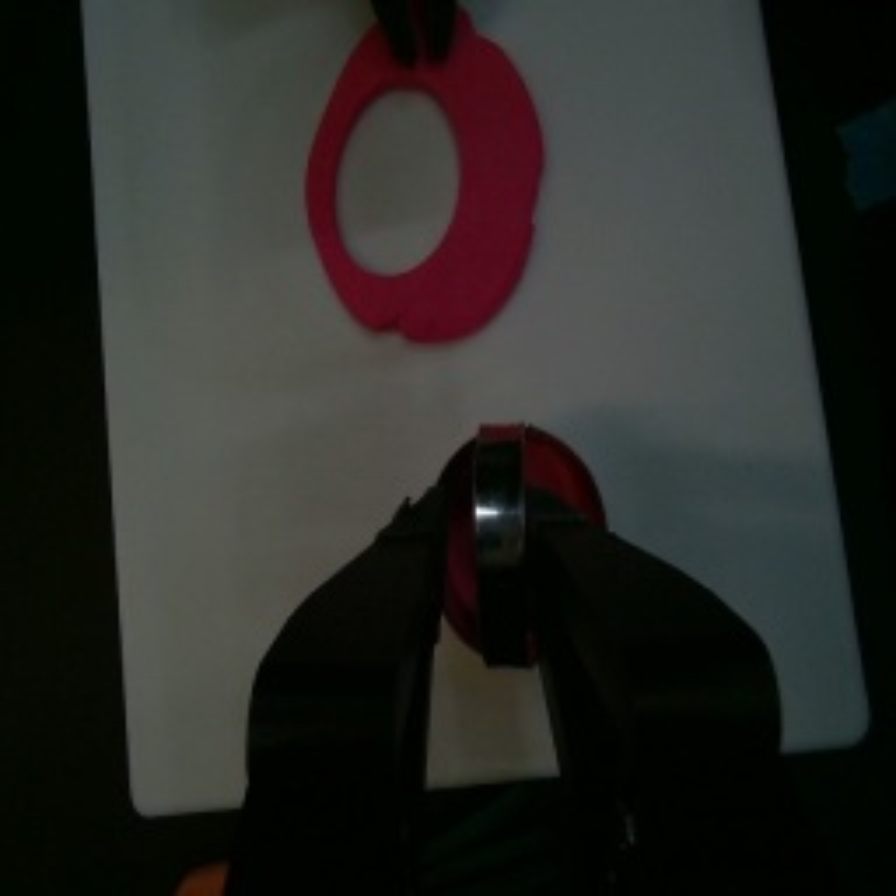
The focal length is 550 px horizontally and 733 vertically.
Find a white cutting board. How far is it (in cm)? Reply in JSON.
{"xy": [656, 323], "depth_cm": 19.6}
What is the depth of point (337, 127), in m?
0.219
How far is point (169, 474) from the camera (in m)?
0.224
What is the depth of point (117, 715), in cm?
22.2
